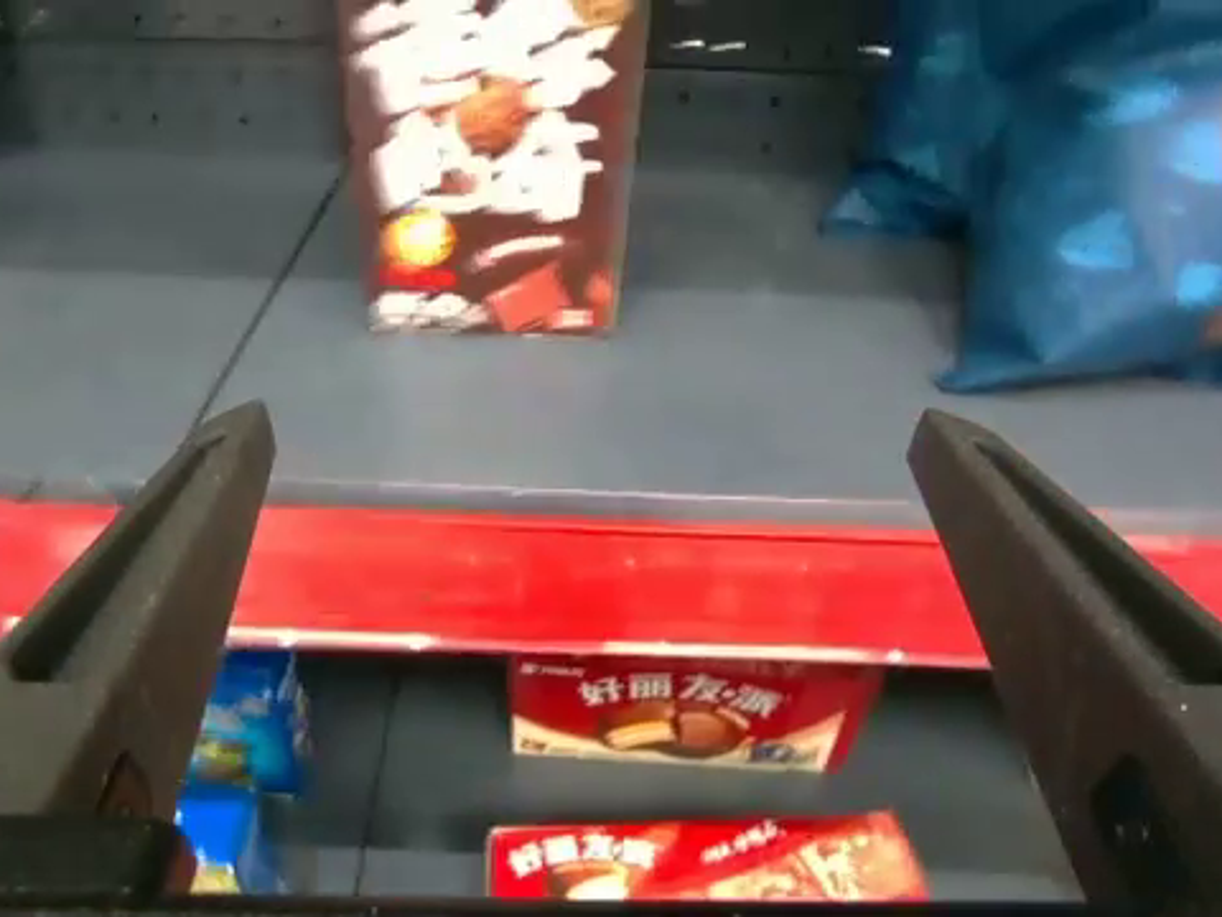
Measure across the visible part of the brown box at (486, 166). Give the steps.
Real size ≈ 9.8 cm
Endpoints: (355, 166), (632, 166)
Size in pixels = 632 - 355 = 277 px
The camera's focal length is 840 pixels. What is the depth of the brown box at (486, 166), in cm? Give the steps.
Distance from the camera = focal length * real size / size in pixels = 840 * 9.8 / 277 = 29.7 cm
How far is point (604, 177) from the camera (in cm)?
29.8
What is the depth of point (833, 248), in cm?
40.1
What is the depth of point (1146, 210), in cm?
26.9
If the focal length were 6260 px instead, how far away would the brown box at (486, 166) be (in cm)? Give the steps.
Distance from the camera = focal length * real size / size in pixels = 6260 * 9.8 / 277 = 221.5 cm
